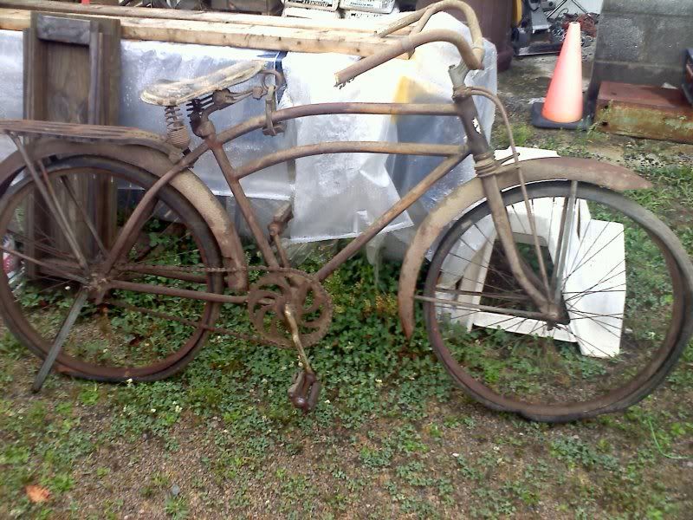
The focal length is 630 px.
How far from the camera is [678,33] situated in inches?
229

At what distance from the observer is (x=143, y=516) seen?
248cm

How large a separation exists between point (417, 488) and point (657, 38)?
5.17m

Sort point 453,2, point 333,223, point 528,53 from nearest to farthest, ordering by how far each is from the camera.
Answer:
point 453,2
point 333,223
point 528,53

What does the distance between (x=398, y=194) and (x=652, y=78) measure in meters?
4.01

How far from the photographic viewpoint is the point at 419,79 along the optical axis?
312 cm

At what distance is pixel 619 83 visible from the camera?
19.6ft

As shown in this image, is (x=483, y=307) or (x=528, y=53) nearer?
(x=483, y=307)

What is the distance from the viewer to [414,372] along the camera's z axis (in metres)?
3.15

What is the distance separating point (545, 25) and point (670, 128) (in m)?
3.35

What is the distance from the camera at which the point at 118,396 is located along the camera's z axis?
3.00 m

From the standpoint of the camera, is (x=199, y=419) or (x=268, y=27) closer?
(x=199, y=419)

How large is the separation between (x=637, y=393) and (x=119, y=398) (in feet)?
7.81

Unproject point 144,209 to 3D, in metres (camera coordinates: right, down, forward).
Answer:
(-0.90, -0.22, 2.78)

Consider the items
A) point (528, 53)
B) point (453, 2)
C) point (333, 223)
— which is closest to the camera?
point (453, 2)

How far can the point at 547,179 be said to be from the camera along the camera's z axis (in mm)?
2582

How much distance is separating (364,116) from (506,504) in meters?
1.87

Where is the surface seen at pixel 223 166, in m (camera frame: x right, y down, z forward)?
(-0.53, -0.40, 2.71)

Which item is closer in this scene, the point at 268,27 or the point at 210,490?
the point at 210,490

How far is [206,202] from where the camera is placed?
2.76 meters

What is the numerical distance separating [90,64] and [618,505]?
10.6 ft

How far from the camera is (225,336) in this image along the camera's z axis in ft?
11.0

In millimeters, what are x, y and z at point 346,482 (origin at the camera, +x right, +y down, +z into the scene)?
(-2, 927, 2623)
